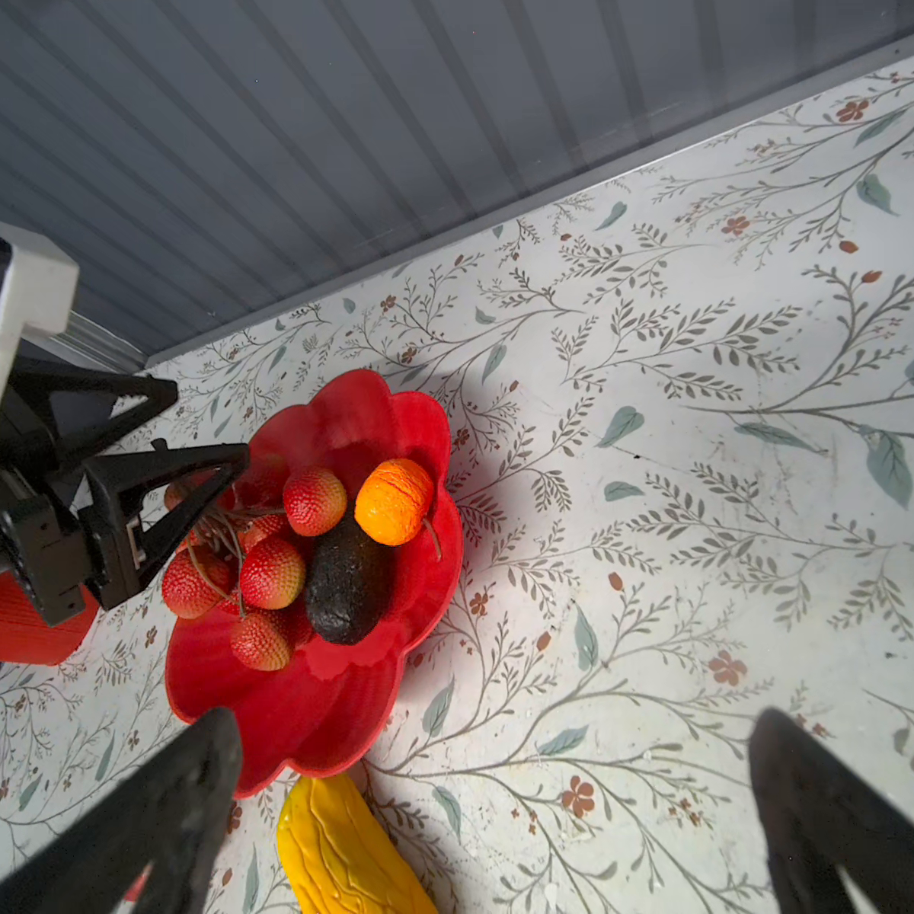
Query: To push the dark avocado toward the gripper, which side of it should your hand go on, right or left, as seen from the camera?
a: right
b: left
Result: b
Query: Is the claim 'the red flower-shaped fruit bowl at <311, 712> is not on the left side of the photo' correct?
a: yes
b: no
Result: b
